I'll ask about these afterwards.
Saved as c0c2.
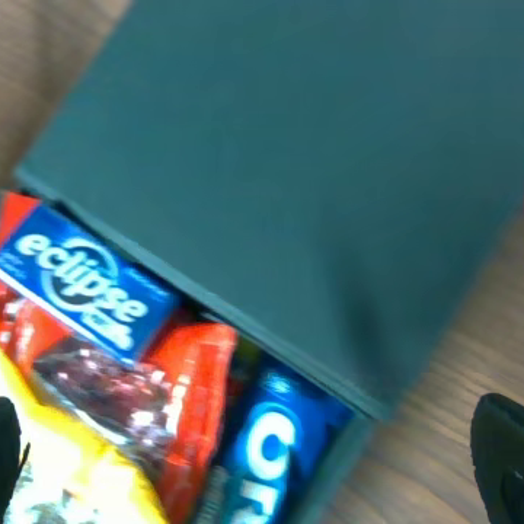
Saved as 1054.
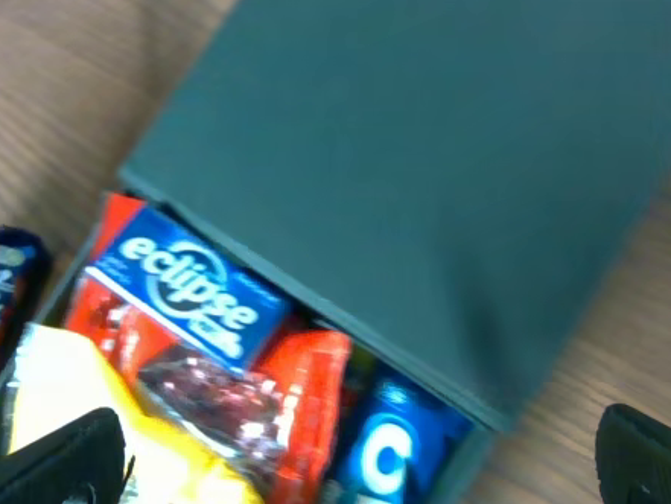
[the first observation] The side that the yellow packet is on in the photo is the left.
